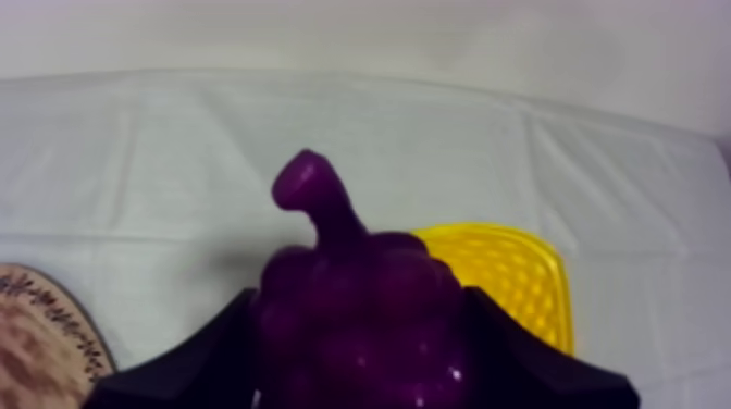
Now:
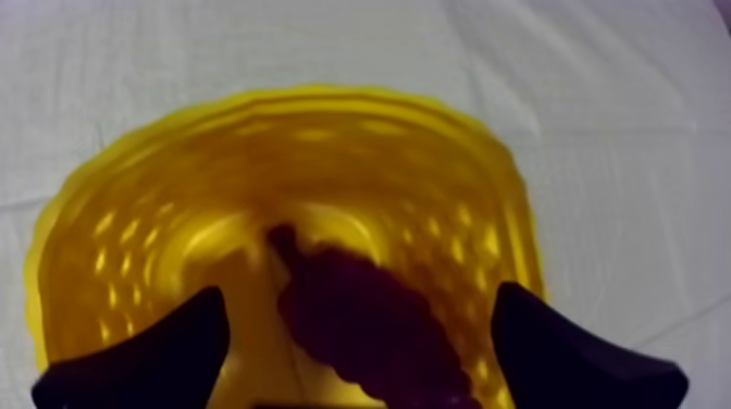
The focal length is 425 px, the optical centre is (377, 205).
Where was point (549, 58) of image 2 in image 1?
[588, 204]
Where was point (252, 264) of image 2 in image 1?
hidden
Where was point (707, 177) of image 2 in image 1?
[688, 286]
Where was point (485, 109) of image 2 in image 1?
[546, 234]
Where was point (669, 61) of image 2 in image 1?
[670, 204]
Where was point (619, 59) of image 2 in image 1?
[633, 204]
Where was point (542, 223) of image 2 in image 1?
[571, 305]
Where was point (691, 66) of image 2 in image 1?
[687, 207]
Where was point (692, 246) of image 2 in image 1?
[670, 332]
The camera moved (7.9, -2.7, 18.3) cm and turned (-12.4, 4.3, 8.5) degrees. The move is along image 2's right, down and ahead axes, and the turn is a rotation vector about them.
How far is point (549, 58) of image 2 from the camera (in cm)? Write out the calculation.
Same point in image 1: (588, 204)
Lens distortion: too large to triangulate
Depth by eye ≈ 28.8 cm
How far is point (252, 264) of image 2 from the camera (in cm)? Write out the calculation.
Same point in image 1: hidden, so can't triangulate
Depth by eye ≈ 21.9 cm
